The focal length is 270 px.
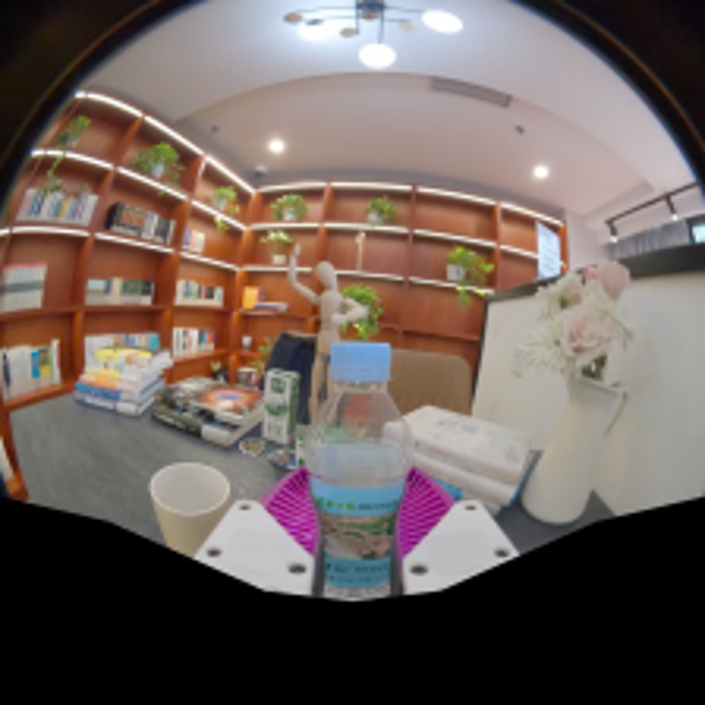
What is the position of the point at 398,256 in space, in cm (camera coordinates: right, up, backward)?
(40.2, 86.7, -240.3)

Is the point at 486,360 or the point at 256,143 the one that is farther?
the point at 256,143

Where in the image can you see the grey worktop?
[95, 473]

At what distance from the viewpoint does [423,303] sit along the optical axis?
94.96 inches

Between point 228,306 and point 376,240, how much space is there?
1.66 metres

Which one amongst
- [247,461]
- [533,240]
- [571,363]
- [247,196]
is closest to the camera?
[571,363]

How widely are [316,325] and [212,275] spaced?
1174mm

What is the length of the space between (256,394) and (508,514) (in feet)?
1.82

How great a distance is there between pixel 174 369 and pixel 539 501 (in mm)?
2510

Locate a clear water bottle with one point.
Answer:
[357, 473]

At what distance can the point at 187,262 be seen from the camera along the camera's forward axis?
198.5 cm

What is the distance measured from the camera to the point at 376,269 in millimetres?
2452

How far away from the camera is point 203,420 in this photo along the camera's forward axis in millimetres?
454

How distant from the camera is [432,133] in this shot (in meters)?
1.46

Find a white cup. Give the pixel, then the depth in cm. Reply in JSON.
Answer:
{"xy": [190, 505], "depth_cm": 22.0}

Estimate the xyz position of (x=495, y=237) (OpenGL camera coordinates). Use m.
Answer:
(1.266, 1.015, -2.076)

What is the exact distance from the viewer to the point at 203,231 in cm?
207.9

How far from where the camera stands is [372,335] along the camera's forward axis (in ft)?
8.13

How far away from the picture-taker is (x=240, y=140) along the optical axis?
163.5 centimetres

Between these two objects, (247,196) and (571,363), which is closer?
(571,363)
